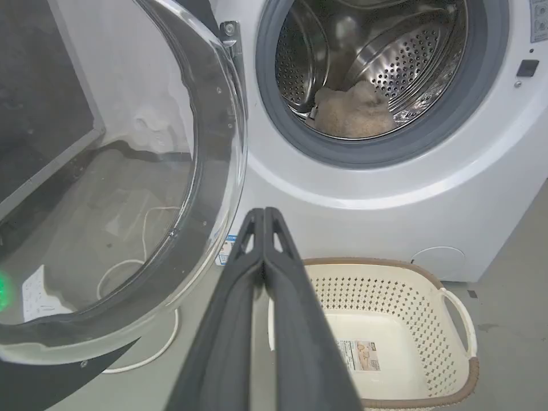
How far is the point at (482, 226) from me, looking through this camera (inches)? 20.6
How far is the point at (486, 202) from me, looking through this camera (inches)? 19.2
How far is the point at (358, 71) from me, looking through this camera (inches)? 28.3
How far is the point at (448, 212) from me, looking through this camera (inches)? 20.2
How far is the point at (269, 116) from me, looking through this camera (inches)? 18.0
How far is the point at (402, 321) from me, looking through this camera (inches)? 23.0
